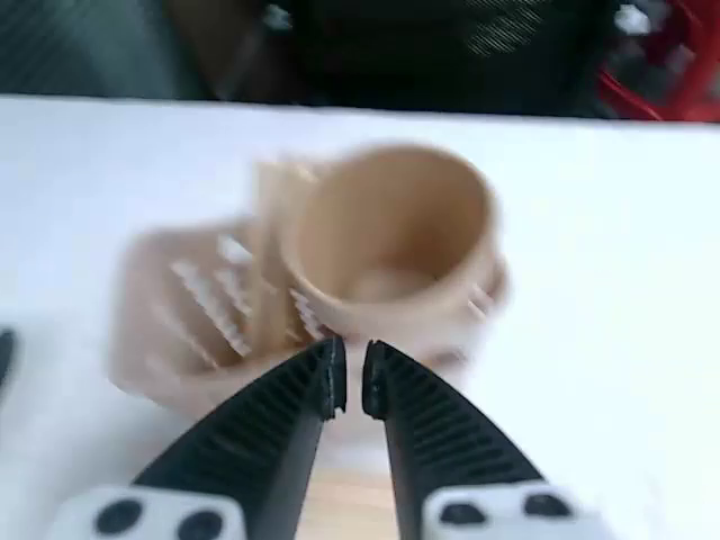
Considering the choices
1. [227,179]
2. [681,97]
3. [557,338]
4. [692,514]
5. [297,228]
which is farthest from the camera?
[681,97]

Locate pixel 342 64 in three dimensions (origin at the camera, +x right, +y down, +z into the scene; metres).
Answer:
(-0.015, -0.266, 0.689)

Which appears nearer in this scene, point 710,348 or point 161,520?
point 161,520

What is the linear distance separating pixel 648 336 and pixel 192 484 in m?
0.344

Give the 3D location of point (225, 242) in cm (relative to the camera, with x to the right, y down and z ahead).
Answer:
(-5.7, -0.9, 22.7)

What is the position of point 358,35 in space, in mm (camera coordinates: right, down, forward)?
(6, -289, 653)

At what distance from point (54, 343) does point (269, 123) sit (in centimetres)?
26.1

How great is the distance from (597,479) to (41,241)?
45.0 cm

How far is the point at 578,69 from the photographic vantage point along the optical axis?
0.662 meters

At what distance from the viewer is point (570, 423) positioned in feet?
1.045

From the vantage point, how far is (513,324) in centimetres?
35.6

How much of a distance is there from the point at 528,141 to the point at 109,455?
0.396 metres

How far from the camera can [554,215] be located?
399mm

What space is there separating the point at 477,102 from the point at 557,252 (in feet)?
1.279

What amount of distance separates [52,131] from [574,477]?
53.7 cm

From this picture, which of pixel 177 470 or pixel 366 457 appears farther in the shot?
pixel 366 457

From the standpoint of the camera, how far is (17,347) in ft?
1.234

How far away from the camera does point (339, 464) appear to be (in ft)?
1.027

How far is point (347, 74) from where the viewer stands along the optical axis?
69.8 centimetres

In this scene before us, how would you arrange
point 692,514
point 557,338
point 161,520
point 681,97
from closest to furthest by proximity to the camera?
1. point 161,520
2. point 692,514
3. point 557,338
4. point 681,97

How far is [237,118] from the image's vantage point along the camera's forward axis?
1.617 ft

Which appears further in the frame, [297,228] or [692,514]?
[692,514]

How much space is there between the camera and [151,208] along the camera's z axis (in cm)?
44.4
